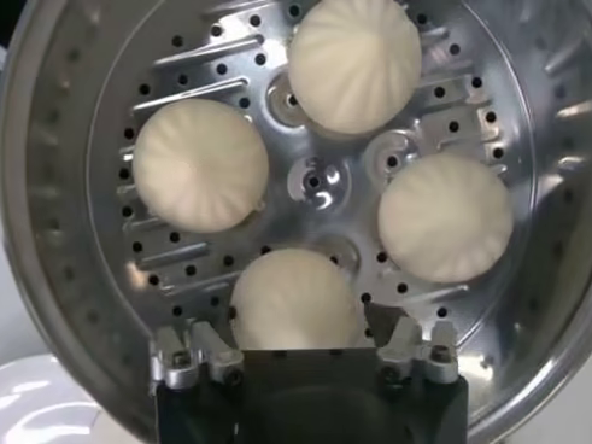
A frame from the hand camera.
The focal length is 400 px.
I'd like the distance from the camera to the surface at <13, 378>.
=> 0.38 meters.
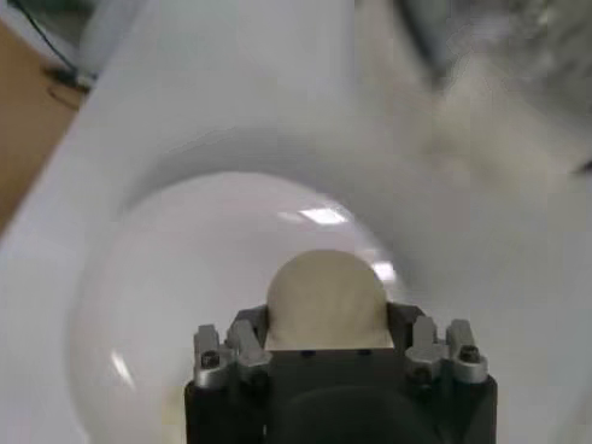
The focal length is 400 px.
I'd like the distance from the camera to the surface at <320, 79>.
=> 0.39 meters.
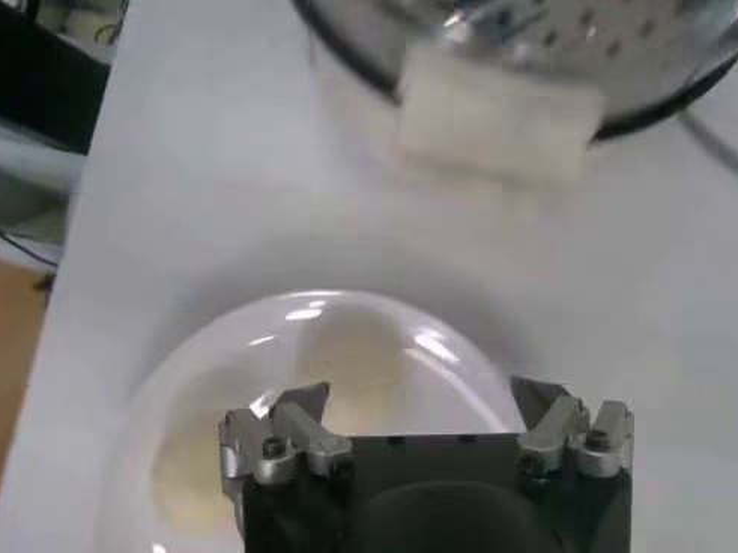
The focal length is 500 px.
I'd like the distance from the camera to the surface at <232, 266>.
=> 0.40 meters.
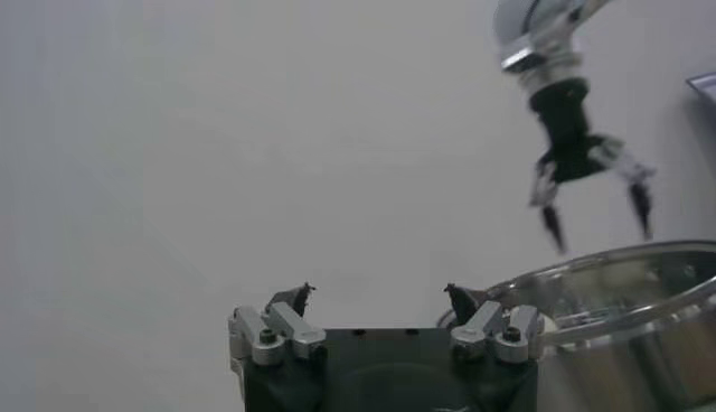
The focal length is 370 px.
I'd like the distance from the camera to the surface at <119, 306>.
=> 0.61 meters.
